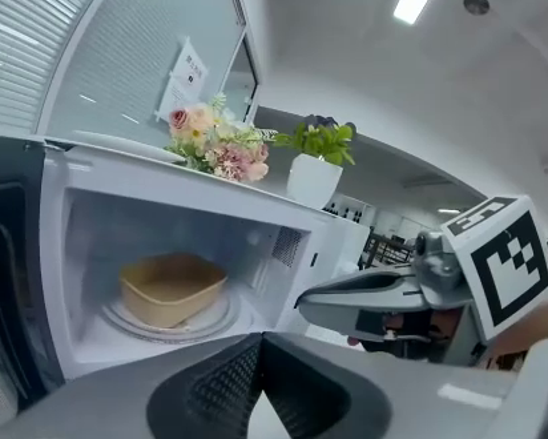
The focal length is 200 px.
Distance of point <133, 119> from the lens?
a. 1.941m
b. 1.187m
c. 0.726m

c

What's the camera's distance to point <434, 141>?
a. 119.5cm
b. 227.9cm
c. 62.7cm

b

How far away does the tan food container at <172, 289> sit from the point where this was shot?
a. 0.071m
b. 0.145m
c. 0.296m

c

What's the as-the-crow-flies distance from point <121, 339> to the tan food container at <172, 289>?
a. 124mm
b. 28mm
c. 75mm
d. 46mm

a

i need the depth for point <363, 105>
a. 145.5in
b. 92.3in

b

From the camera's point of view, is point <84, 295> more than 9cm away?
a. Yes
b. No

a

